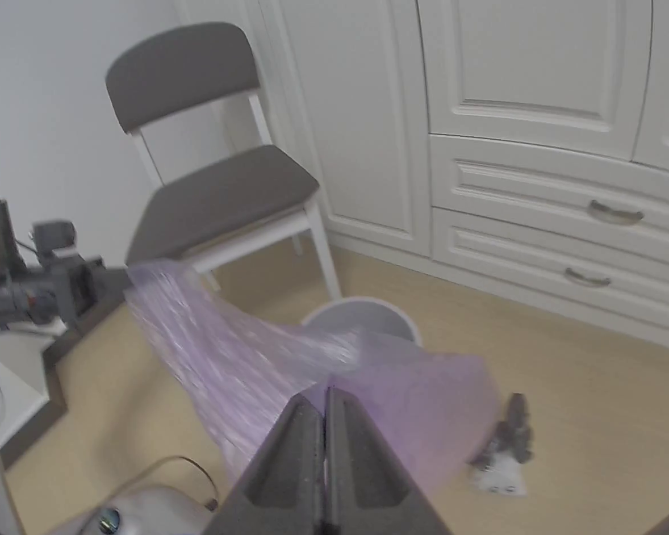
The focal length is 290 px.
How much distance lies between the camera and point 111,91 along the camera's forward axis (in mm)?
534

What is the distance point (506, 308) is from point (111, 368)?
1250mm

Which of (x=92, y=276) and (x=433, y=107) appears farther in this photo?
(x=433, y=107)

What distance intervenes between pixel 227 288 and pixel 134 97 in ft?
2.25

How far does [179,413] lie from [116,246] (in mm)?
716

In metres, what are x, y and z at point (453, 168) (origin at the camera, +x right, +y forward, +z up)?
(0.262, 0.597, 0.211)

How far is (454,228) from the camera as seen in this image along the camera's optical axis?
70.9 cm

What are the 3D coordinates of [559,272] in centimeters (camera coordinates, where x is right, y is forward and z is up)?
(52.8, 60.1, -2.2)

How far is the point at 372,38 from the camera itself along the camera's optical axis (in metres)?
0.49

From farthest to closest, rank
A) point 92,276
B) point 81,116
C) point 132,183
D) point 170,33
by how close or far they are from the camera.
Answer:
point 132,183
point 81,116
point 170,33
point 92,276

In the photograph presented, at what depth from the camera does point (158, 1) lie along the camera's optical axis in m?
0.76

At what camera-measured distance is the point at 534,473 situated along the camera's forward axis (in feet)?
1.47

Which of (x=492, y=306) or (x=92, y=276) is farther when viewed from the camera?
(x=492, y=306)

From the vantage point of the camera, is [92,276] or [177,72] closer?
[92,276]

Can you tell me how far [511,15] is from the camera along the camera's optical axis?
0.33 m

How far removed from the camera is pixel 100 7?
604 millimetres

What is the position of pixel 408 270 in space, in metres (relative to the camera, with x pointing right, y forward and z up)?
(0.234, 0.924, -0.009)

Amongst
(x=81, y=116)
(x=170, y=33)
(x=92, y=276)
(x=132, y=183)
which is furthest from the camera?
(x=132, y=183)

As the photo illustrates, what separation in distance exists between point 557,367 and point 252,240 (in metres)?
0.74

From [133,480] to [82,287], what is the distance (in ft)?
2.22

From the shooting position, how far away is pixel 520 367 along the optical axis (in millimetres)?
617

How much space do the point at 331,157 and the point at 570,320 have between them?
2.583 feet

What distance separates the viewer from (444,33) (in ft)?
1.37
